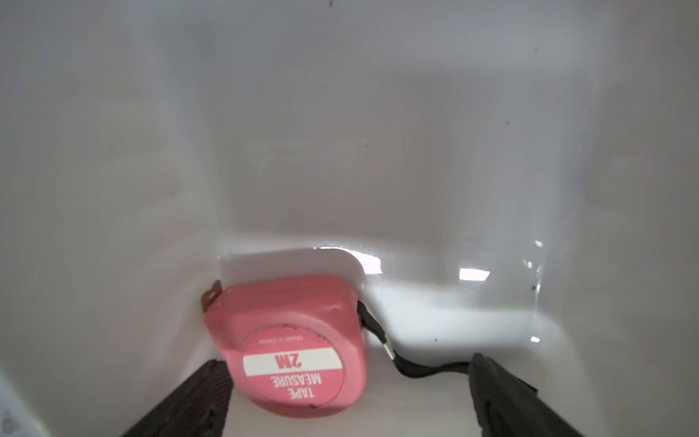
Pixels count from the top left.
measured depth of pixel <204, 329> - 0.114 metres
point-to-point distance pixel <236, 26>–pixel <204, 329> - 0.109 metres
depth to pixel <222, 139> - 0.097 metres
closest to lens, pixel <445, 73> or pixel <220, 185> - Pixel <445, 73>
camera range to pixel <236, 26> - 0.084 metres
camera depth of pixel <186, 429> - 0.070 metres
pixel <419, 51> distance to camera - 0.081 metres
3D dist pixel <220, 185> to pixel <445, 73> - 0.088 metres
